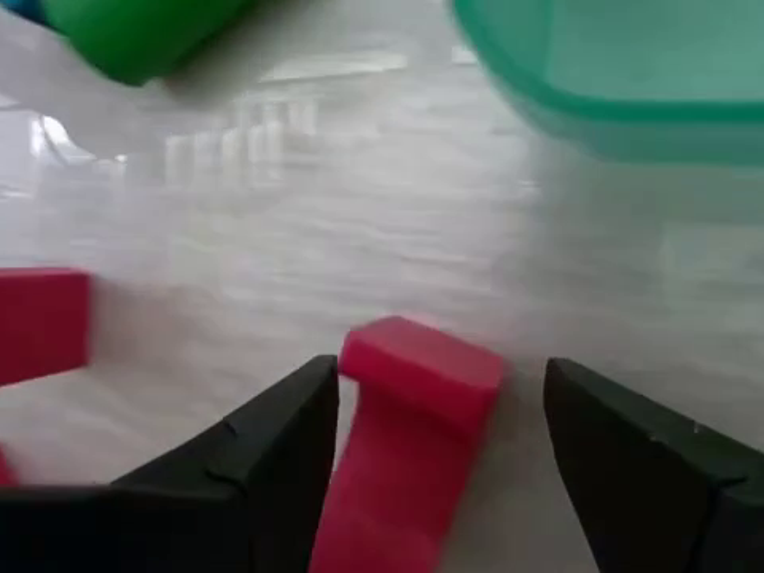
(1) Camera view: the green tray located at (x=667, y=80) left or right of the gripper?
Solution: Right
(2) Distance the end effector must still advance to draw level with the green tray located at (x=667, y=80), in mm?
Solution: Around 22 mm
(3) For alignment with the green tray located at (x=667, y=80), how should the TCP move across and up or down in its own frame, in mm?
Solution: 46 mm to the right / 59 mm up
